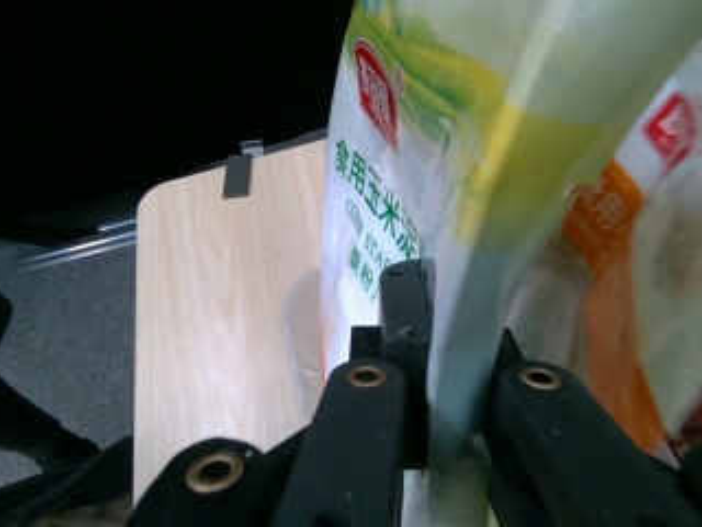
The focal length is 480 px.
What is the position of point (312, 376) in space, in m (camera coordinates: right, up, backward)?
(-0.024, -0.072, -0.306)

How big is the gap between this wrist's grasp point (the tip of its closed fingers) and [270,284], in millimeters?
244

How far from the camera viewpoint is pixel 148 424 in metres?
0.306

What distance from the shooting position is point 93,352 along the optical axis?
3.490ft

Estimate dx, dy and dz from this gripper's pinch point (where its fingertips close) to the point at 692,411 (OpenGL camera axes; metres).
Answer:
(0.135, -0.057, -0.088)

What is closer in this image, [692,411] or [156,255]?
[692,411]

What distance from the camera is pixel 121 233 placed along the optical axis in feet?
3.970

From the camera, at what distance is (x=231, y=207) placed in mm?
385

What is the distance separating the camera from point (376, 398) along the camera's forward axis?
0.215ft

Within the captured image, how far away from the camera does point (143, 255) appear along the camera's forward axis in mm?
374

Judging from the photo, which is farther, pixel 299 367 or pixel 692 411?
pixel 299 367

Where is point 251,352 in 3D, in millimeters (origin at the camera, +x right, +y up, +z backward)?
(-66, -59, -320)

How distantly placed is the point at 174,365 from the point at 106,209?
108.0cm

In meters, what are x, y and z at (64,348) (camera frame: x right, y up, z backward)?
(-0.632, -0.187, -1.081)

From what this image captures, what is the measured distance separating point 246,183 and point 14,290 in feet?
3.527

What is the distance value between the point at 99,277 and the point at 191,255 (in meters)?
0.929

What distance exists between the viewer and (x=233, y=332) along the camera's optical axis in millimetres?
330

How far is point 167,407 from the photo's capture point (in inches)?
12.20

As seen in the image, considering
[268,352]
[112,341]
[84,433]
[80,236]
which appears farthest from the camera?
[80,236]

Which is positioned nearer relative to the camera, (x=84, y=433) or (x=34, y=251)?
(x=84, y=433)

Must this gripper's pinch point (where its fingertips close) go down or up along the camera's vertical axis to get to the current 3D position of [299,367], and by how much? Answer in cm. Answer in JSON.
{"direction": "down", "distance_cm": 5.9}

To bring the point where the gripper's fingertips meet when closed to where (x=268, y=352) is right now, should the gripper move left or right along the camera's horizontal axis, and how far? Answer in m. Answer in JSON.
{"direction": "left", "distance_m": 0.069}

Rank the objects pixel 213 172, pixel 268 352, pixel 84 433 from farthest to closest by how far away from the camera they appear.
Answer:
1. pixel 84 433
2. pixel 213 172
3. pixel 268 352

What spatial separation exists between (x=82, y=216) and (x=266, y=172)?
105.2 cm

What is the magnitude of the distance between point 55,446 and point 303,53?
62.8cm

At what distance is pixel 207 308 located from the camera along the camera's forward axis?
34.3cm

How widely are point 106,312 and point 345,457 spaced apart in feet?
3.927
